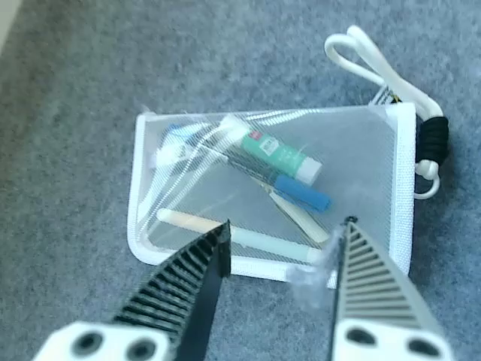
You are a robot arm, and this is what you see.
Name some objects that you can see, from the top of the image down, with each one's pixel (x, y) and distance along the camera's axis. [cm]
1. green glue stick: [289, 161], 26.3 cm
2. clear mesh zipper pouch: [283, 180], 26.3 cm

